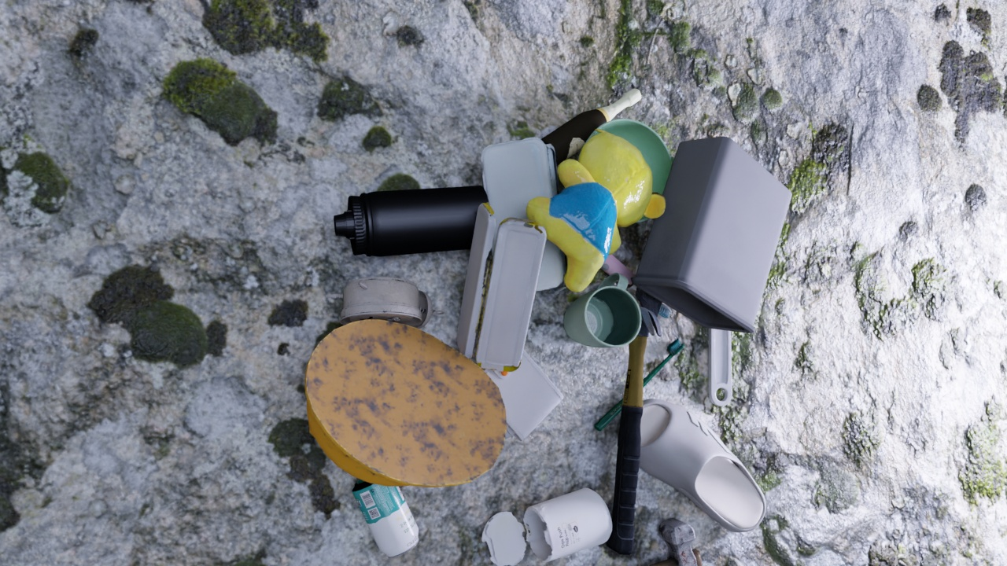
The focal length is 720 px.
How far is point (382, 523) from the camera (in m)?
0.890
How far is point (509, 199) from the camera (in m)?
0.961
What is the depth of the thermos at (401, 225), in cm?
95.8
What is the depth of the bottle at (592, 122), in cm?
107.9
